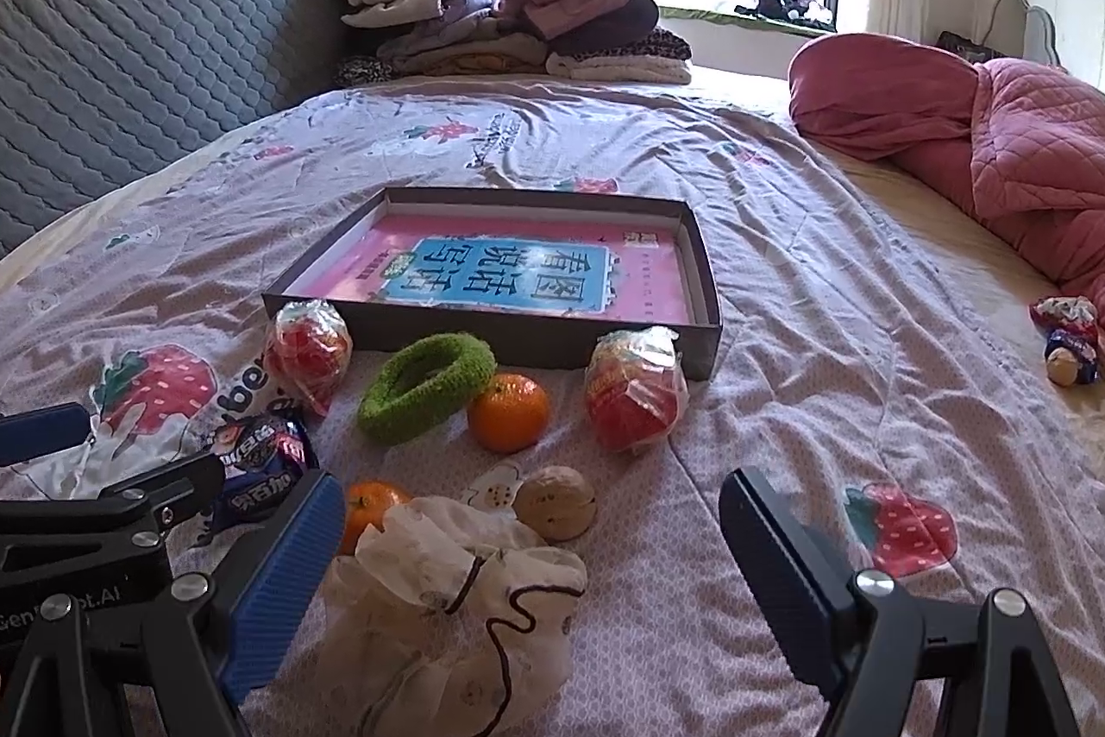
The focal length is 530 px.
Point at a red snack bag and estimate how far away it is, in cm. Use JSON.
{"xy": [634, 383], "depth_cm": 23.9}
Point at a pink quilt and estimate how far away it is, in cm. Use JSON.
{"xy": [869, 95], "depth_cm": 73.0}
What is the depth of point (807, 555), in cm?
7.7
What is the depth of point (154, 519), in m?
0.107
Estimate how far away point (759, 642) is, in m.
0.171
